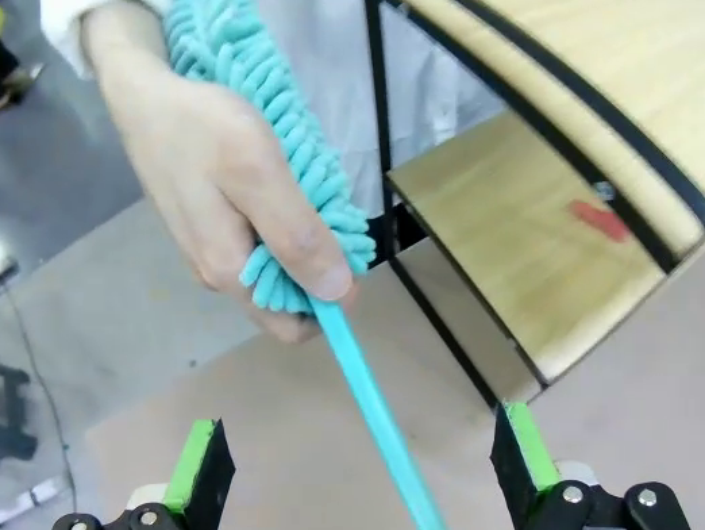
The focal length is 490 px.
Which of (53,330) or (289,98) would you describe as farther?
(53,330)

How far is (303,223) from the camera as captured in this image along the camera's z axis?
0.580 feet

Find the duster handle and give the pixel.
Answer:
(382, 431)

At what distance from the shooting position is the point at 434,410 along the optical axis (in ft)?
1.483

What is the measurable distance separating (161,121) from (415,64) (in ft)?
1.396

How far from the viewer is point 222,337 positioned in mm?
1473

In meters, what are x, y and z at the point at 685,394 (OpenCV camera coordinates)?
(0.356, 0.134, 0.425)

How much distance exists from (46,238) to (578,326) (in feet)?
6.688

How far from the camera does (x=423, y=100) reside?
1.961 feet

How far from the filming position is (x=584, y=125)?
0.533ft

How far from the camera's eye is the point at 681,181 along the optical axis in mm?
131

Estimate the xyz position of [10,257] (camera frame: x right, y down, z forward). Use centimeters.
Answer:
(-146.3, -4.0, 174.3)

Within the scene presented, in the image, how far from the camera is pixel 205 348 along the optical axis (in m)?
1.465

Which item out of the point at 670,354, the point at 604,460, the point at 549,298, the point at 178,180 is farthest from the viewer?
the point at 670,354

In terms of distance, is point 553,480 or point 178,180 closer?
point 553,480

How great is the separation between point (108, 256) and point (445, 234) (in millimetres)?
1638

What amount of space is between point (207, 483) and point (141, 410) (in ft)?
1.378

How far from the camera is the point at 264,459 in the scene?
445 mm
